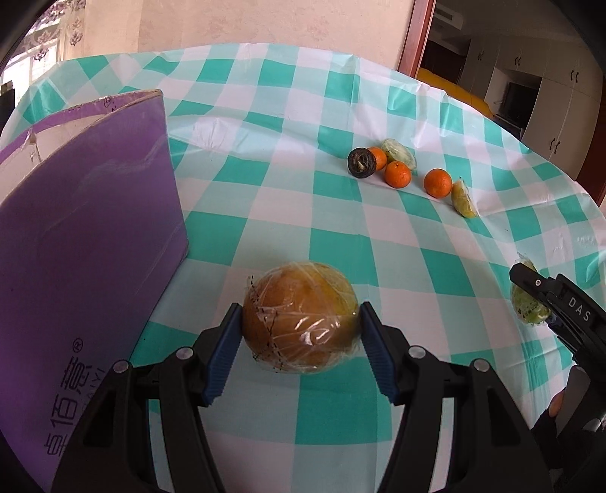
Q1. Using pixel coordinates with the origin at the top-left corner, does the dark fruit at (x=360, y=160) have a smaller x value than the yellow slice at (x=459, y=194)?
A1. yes

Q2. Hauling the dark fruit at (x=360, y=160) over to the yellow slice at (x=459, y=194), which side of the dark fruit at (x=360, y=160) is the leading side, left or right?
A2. right

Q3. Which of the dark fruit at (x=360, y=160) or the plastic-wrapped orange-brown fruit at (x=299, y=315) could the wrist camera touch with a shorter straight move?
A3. the plastic-wrapped orange-brown fruit

